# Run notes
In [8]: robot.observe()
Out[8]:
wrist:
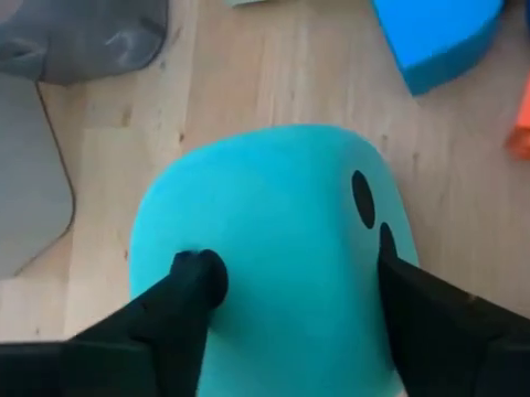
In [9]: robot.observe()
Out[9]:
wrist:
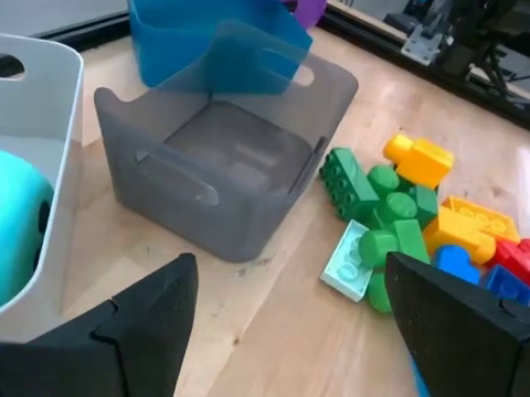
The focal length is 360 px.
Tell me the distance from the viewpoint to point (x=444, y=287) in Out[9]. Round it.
0.08 meters
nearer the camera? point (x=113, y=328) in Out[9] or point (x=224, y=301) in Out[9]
Point (x=113, y=328) in Out[9]
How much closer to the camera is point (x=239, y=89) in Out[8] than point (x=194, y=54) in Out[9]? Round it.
0.17 meters
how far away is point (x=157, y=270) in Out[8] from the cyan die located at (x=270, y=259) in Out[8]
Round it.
0.04 meters
